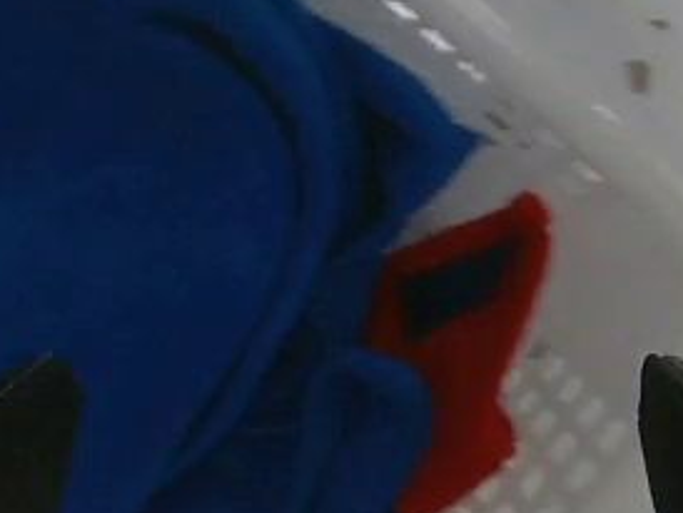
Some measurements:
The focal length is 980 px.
Distance of point column 235, row 352 from camera < 10 centimetres?
Nope

Tell me the distance from the camera to point column 661, row 459.
13.4 centimetres

Please tell me the depth of point column 58, row 38 as seen from the camera.
24.0 centimetres

In this picture, how far from the camera is point column 218, row 282?
23.2 centimetres

Depth reading at point column 462, row 245?
25.2 centimetres

Determine whether point column 370, row 280 is positioned at a distance of less than 12 centimetres from the camera.
Nope

